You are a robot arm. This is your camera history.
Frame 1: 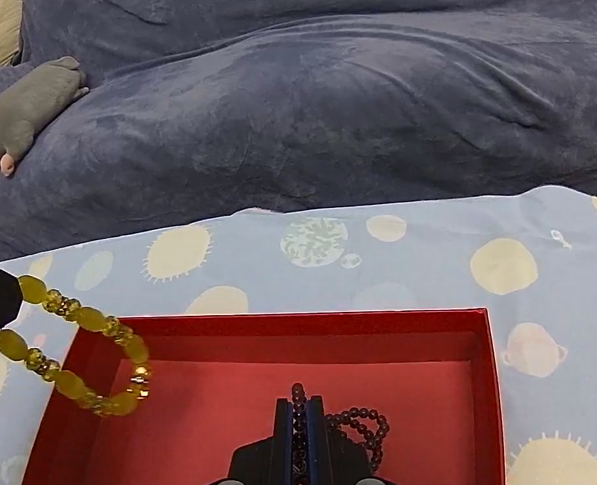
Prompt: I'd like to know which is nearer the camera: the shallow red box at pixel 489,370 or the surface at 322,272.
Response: the shallow red box at pixel 489,370

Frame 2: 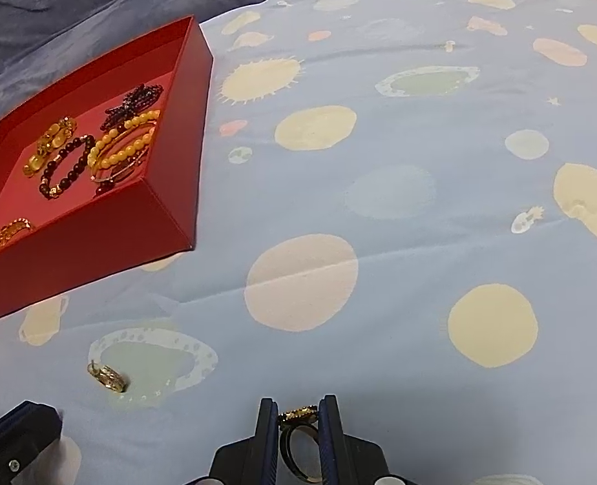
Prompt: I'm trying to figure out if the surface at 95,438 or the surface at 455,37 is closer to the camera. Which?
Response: the surface at 95,438

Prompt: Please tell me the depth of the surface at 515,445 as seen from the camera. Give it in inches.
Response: 4.2 inches

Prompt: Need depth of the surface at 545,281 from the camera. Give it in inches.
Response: 5.5 inches

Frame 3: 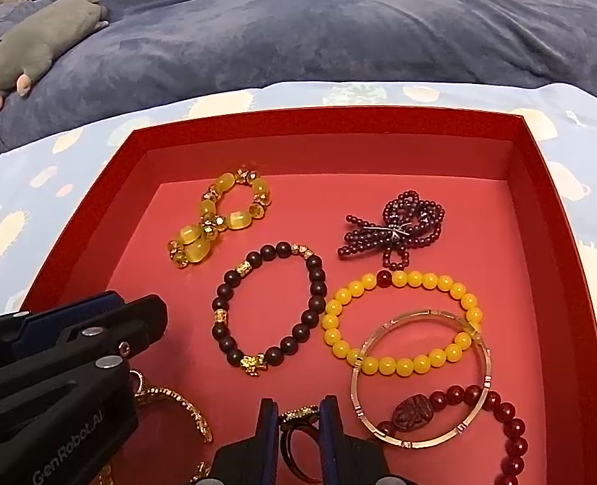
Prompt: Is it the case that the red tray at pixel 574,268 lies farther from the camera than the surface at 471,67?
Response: nope

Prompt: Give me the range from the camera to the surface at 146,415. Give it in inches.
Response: 6.4 inches

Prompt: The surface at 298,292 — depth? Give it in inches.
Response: 7.7 inches

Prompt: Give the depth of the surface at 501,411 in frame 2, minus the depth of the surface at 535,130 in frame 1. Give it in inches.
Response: -19.5 inches

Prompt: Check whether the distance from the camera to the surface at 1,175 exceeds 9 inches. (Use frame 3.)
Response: yep

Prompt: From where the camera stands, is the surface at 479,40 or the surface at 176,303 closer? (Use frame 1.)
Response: the surface at 176,303

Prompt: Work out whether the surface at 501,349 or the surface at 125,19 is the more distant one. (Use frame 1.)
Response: the surface at 125,19

